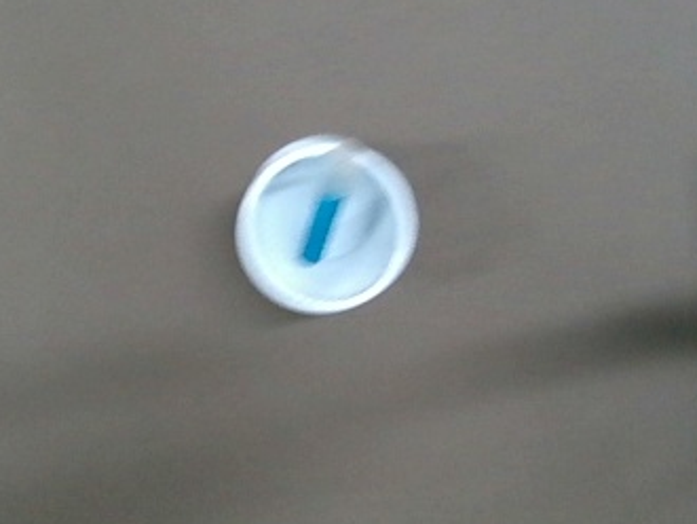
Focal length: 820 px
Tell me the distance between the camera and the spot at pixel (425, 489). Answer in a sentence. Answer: Relative to the camera, the spot at pixel (425, 489) sits at a depth of 584 mm.
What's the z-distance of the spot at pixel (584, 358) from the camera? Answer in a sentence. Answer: The distance between the lens and the spot at pixel (584, 358) is 571 mm.
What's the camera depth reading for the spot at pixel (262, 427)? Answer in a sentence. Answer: The z-distance from the camera to the spot at pixel (262, 427) is 560 mm.
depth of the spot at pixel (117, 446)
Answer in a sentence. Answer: Looking through the camera, the spot at pixel (117, 446) is about 553 mm away.
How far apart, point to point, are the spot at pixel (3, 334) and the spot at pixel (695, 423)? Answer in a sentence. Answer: The distance from the spot at pixel (3, 334) to the spot at pixel (695, 423) is 484 mm.
